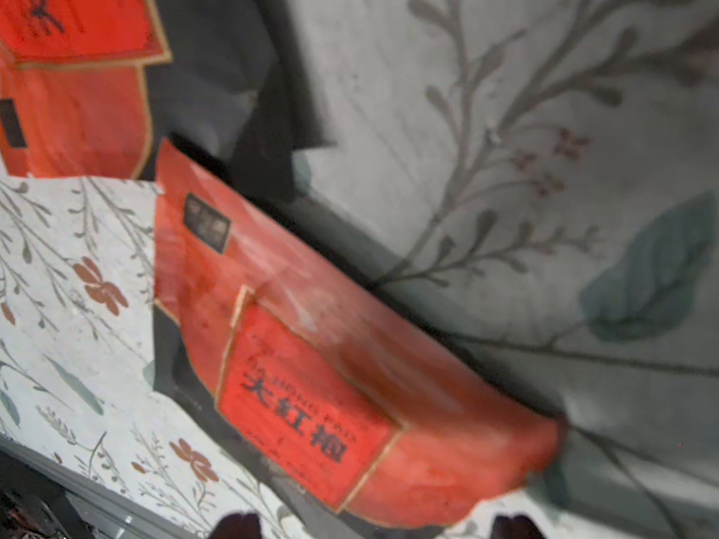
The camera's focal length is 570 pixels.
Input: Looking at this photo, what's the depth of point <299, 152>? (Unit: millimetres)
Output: 91 mm.
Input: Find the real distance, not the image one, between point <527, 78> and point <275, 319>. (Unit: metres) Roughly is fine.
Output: 0.06 m.
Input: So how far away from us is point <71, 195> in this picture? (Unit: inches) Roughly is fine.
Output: 5 in.
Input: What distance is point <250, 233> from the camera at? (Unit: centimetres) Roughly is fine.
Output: 10 cm.
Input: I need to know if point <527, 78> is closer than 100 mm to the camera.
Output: Yes.
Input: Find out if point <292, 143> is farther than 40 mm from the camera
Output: Yes.
